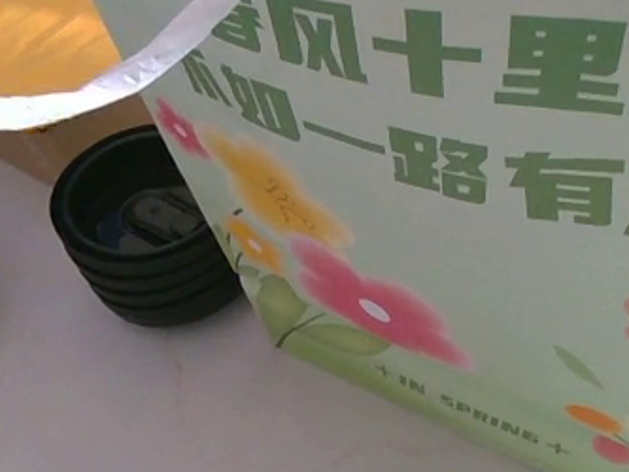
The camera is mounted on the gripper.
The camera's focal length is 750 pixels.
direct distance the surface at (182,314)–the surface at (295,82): 21.9 centimetres.
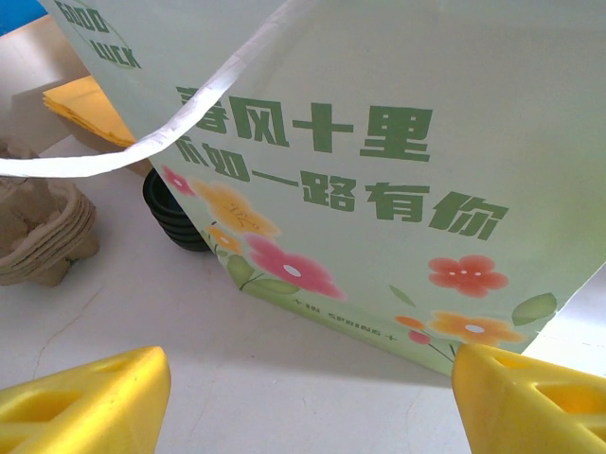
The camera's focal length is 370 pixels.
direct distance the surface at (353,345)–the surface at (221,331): 10.9 centimetres.
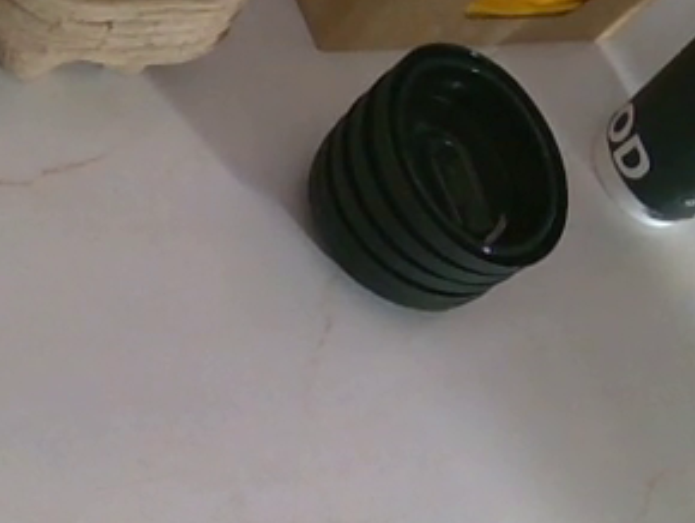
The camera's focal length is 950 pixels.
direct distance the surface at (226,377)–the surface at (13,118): 12.3 centimetres.
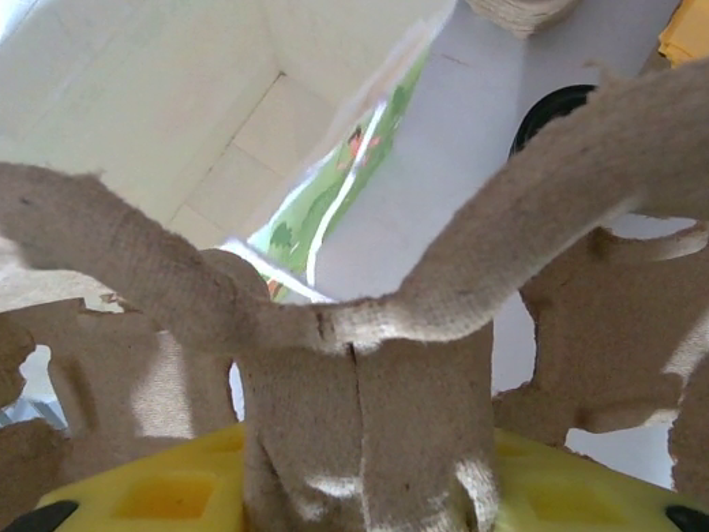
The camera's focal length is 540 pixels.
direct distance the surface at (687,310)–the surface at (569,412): 2.8 centimetres.
